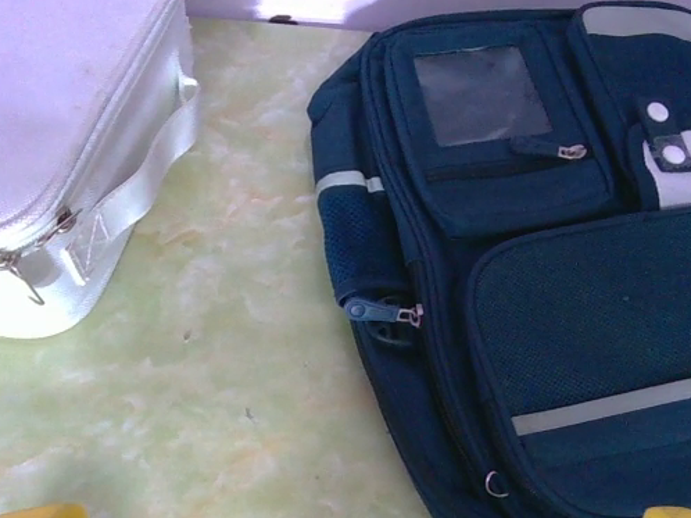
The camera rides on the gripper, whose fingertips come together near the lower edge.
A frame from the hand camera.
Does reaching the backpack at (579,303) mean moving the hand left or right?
right
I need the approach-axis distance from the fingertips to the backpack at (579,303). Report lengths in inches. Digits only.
7.6
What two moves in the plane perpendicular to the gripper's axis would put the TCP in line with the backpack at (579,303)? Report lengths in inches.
right 4.5, down 2.2
